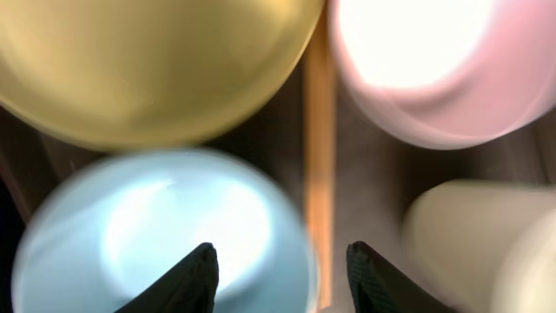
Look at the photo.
**What is the remaining forward travel for the fingers to reach the yellow plate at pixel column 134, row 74?
Options: 5 centimetres | 8 centimetres**
8 centimetres

**What's the left-right and up-down distance between where the gripper is pointing and the yellow plate?
Options: right by 8 centimetres, down by 5 centimetres | left by 8 centimetres, down by 5 centimetres | left by 8 centimetres, up by 5 centimetres | right by 8 centimetres, up by 5 centimetres**
left by 8 centimetres, up by 5 centimetres

